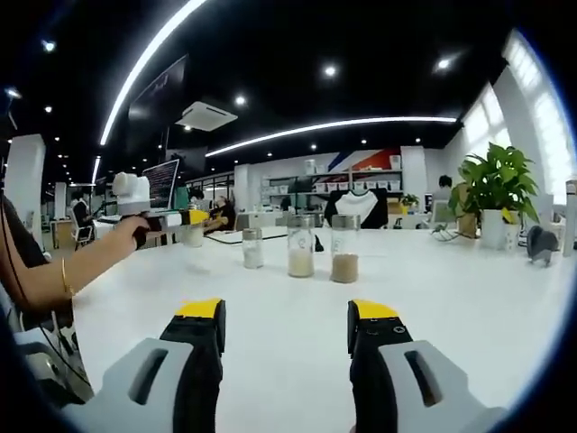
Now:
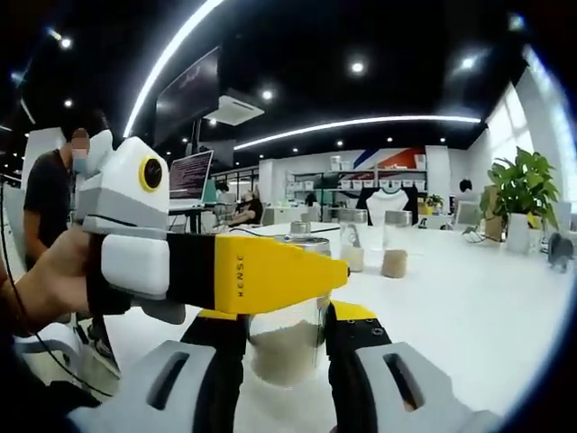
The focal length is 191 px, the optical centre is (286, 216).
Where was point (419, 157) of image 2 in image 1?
[394, 158]
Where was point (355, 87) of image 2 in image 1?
[328, 90]
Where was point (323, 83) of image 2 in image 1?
[296, 87]
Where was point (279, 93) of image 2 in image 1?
[252, 98]
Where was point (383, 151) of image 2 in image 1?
[358, 153]
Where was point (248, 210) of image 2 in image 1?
[221, 217]
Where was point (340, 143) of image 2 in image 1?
[314, 147]
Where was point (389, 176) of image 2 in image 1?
[364, 177]
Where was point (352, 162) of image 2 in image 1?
[327, 165]
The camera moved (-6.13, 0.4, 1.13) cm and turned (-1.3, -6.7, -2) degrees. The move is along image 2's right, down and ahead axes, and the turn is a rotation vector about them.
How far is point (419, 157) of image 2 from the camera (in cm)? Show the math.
Match in image 1: (394, 158)
Lens distortion: too large to triangulate
Estimated depth ~ 382.6 cm
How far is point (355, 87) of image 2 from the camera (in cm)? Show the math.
Match in image 1: (328, 90)
Lens distortion: too large to triangulate
Estimated depth ~ 255.3 cm
